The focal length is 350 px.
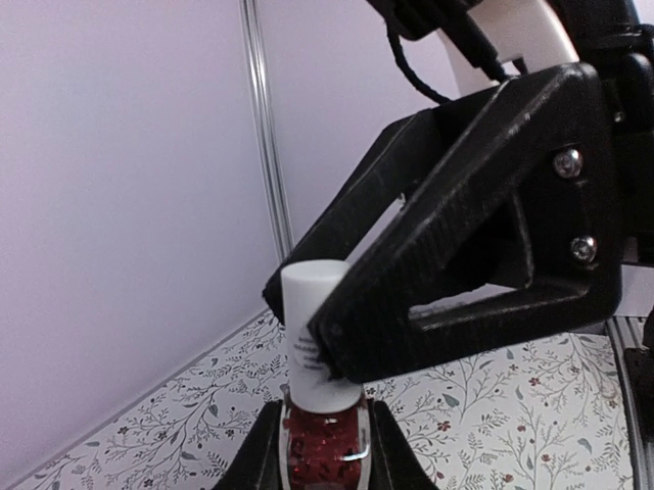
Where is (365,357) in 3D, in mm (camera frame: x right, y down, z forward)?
(8, 22, 62)

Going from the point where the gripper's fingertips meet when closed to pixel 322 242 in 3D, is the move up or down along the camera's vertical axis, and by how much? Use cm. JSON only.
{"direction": "up", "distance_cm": 5.1}

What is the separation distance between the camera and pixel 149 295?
1.827 feet

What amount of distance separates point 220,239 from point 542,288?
2.228 ft

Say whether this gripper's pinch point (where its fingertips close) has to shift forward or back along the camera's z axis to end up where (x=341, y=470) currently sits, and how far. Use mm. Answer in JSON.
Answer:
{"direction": "back", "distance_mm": 31}

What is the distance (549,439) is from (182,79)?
82.5 cm

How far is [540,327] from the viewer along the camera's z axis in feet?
0.228

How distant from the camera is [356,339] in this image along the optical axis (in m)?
0.061

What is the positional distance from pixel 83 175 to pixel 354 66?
52.9cm

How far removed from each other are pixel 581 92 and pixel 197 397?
1.948 ft

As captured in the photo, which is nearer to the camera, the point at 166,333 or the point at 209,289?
the point at 166,333

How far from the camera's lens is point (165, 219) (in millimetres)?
584

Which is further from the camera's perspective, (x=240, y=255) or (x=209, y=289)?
(x=240, y=255)

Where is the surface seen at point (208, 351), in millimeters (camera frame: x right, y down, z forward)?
(-225, 218, 635)

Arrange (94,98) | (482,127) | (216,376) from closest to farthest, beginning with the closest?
1. (482,127)
2. (94,98)
3. (216,376)

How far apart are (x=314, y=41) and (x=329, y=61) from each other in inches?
2.47

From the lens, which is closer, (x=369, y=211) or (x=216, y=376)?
(x=369, y=211)

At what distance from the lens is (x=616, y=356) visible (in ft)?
1.344

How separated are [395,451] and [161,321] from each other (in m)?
0.611

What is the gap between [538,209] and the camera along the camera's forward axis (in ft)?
0.243

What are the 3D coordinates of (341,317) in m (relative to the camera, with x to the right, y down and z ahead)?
(0.003, 0.014, 0.060)

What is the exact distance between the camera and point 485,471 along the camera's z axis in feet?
1.010

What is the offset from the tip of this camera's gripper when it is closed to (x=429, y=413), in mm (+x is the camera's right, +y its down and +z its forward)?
(143, 183, 324)

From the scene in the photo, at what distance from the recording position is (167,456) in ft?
1.254

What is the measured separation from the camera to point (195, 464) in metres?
0.370

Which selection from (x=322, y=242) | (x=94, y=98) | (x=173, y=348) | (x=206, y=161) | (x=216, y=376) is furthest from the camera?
(x=206, y=161)

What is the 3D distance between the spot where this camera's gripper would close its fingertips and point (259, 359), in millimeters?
542
